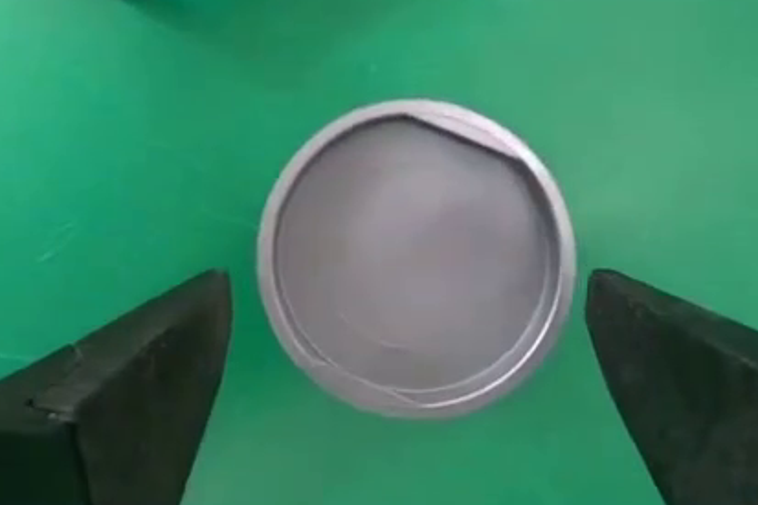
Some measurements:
What's the depth to the green-labelled can at pixel <419, 254>? The camera is separated from the green-labelled can at pixel <419, 254> by 12.3 centimetres.
Grasp planning: width of the green-labelled can at pixel <419, 254>? In reality, the green-labelled can at pixel <419, 254> is 6.3 centimetres wide.
